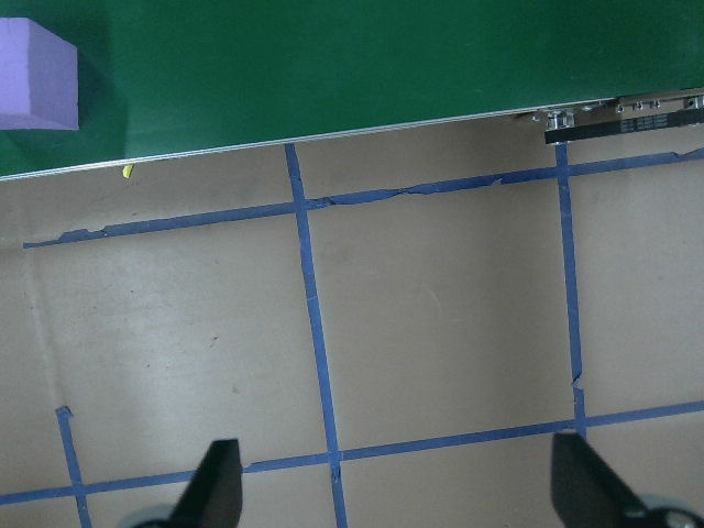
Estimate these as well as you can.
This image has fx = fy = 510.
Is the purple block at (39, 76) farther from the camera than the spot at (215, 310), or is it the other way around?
The spot at (215, 310)
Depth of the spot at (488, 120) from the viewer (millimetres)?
Approx. 452 mm
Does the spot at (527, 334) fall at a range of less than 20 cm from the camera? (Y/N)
N
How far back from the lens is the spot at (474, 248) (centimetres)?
Approx. 46.6 cm
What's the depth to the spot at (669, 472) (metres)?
Approx. 0.498 m
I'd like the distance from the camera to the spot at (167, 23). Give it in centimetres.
Approx. 36.4 cm
